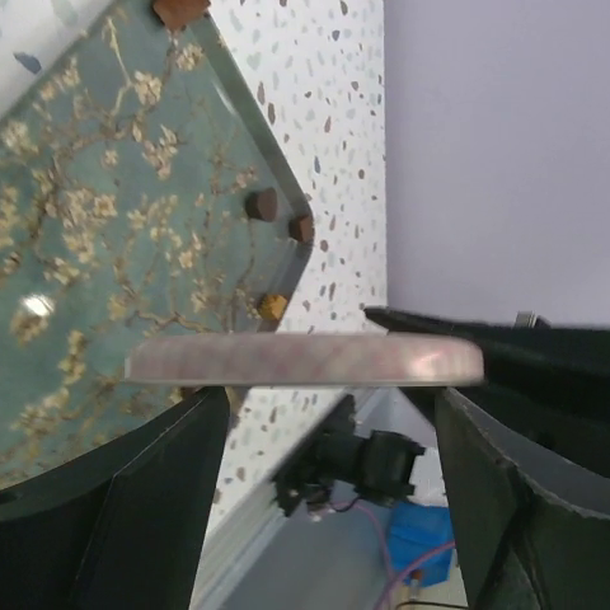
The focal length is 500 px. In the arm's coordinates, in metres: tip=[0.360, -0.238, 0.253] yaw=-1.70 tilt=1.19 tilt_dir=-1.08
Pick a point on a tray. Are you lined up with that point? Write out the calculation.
Tray: pixel (98, 234)
Going straight down, the gripper lands: left of the picture
Error right in the picture: about 0.105 m
Error up in the picture: about 0.022 m
Picture right, in the arm's axes = (cos(yaw), sin(yaw)) = (cos(-1.70), sin(-1.70)) = (-0.129, -0.992)
Picture up, in the arm's axes = (-sin(yaw), cos(yaw)) = (0.992, -0.129)
Move = error right * picture right + error up * picture up = 0.105 * (-0.129, -0.992) + 0.022 * (0.992, -0.129) = (0.008, -0.107) m
Goal = tip + move = (0.360, -0.238) + (0.008, -0.107) = (0.368, -0.345) m
Length of the move = sqrt(0.008^2 + (-0.107)^2) = 0.107 m
Lined up (within 0.02 m)? 0.107 >= 0.02, so no
